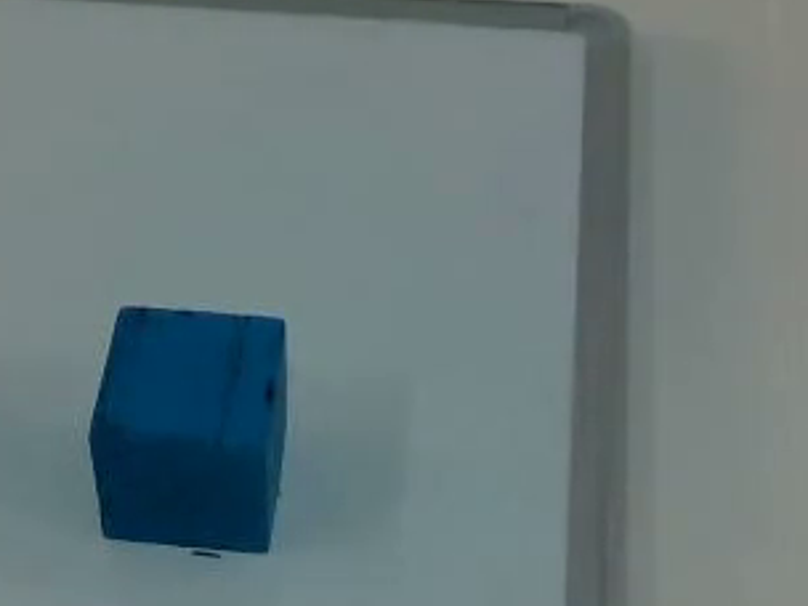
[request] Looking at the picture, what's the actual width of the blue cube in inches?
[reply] 2.1 inches
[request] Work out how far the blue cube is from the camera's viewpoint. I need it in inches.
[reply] 17.1 inches
